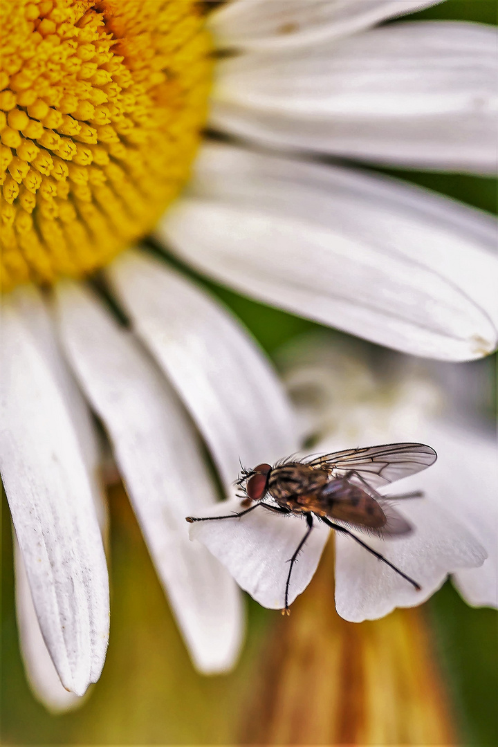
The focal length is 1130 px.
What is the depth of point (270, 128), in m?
0.050
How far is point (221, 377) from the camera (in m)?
0.049
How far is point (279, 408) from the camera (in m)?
0.049
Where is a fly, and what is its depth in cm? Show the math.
Position in the image: (337, 492)
Opposite edges: (187, 517), (433, 463)
Size in pixels = sqrt((433 - 187)^2 + (517 - 463)^2) = 252 px
Physical size: about 1.0 cm
Distance from the camera = focal length * physical size / size in pixels = 1130 * 1.0 / 252 = 4.5 cm
